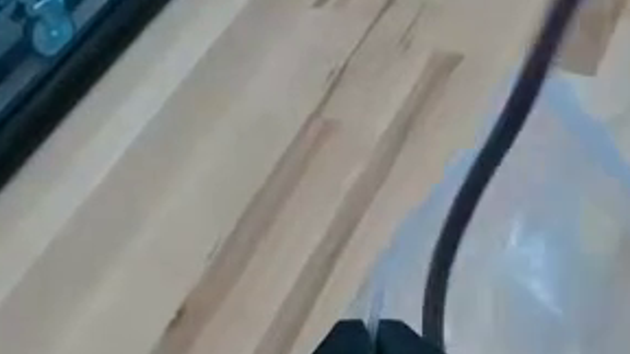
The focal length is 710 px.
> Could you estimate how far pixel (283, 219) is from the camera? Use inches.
Maybe 13.8 inches.
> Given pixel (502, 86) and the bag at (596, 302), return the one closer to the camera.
The bag at (596, 302), I think.
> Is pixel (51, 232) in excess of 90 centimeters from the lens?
No
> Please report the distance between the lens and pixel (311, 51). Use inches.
Around 16.8 inches.
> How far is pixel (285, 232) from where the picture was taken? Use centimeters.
Pixel (285, 232) sits about 34.5 centimeters away.
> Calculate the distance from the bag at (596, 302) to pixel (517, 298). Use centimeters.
Roughly 3.2 centimeters.
